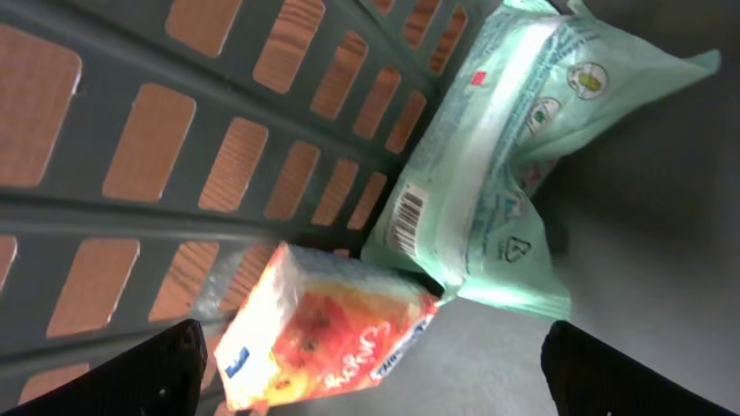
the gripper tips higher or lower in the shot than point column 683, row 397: higher
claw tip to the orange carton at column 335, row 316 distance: 0.9 in
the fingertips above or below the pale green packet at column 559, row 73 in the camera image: below
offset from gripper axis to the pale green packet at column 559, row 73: 2.3 in right, 2.3 in up
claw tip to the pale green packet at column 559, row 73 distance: 3.9 in
